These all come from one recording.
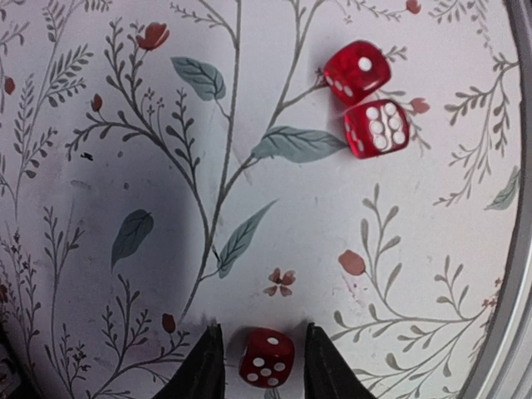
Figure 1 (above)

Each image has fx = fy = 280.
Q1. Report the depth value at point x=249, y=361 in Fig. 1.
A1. 8.7cm.

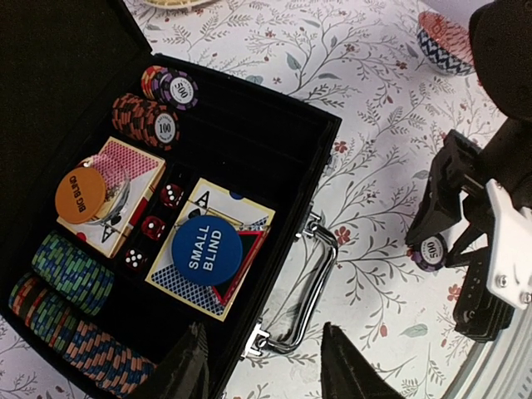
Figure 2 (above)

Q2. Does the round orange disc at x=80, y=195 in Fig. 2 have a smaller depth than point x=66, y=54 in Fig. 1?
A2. No.

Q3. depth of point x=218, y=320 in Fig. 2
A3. 18.2cm.

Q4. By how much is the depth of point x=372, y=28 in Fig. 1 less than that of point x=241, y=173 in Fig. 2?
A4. 15.5cm.

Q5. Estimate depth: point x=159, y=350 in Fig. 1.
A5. 9.6cm.

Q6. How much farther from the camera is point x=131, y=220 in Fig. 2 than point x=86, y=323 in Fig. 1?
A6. 10.9cm.

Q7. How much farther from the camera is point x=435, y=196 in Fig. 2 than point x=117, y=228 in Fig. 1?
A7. 8.1cm.

